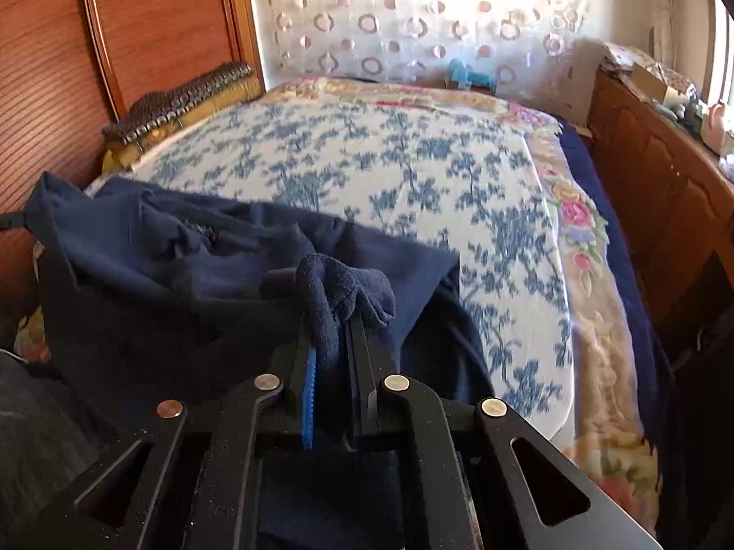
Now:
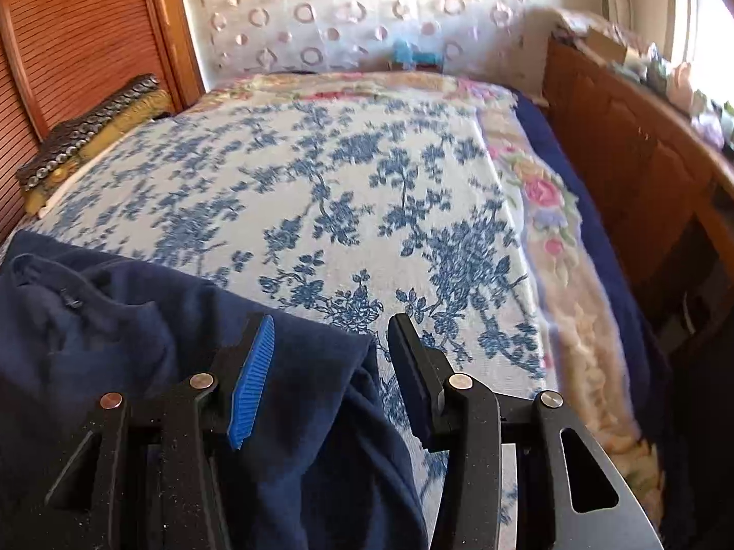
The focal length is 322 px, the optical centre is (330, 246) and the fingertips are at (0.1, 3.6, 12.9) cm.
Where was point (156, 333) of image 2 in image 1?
[303, 244]
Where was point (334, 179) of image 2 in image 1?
[419, 168]
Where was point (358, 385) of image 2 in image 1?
[446, 287]
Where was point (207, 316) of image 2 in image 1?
[344, 237]
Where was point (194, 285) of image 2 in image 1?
[328, 219]
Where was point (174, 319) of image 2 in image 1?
[313, 238]
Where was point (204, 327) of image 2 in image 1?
[340, 244]
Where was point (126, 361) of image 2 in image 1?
[269, 264]
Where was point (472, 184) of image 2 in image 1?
[521, 184]
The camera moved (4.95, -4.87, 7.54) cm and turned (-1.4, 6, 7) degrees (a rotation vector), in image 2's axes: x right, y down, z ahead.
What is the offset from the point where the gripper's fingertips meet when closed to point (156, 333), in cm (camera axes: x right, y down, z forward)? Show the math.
Match in image 1: (303, 244)
Lens distortion: too large to triangulate
Depth ≈ 15.1 cm
Right of the camera ≈ -9.4 cm
Down from the camera ≈ 4.7 cm
Offset = (right, down, depth) − fingertips = (-9.4, 4.7, 15.1) − (0.1, 3.6, 12.9) = (-9.5, 1.1, 2.2) cm
Is that point where the fingertips would close? no
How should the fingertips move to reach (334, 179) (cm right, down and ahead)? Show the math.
Match in image 1: (419, 168)
Lens distortion: too large to triangulate
Depth ≈ 28.6 cm
Right of the camera = (x − centre x) × depth ÷ focal length = (334 − 330) × 28.6 ÷ 322 = 0.4 cm
Down from the camera = (y − centre y) × depth ÷ focal length = (179 − 246) × 28.6 ÷ 322 = -6.0 cm
Offset = (right, down, depth) − fingertips = (0.4, -6.0, 28.6) − (0.1, 3.6, 12.9) = (0.3, -9.6, 15.7) cm
Is that point where the fingertips would close? no
